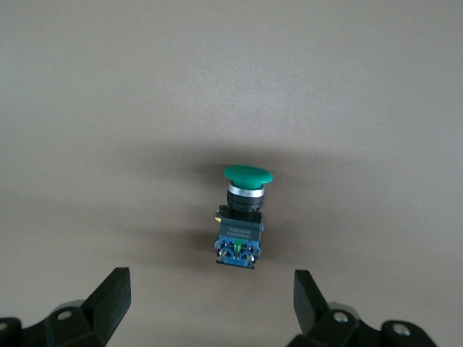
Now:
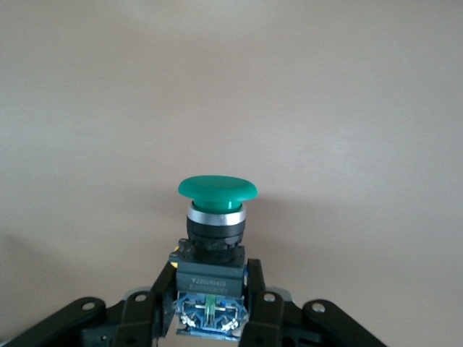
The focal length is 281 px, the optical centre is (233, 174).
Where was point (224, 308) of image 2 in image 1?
moved
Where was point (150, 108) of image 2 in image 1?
out of view
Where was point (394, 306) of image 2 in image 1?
[135, 247]
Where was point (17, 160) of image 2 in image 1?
out of view
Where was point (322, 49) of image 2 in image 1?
out of view
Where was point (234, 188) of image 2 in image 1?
moved
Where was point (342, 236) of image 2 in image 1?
[70, 159]
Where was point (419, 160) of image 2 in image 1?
[160, 56]
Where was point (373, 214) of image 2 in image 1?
[106, 131]
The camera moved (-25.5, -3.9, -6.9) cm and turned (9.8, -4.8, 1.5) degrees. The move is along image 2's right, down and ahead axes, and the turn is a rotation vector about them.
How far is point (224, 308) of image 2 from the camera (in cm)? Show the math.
In image 1: it moved, so can't triangulate
Depth ~ 13.4 cm
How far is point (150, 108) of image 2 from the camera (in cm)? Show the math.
In image 1: out of view, so can't triangulate
Depth ~ 36.9 cm
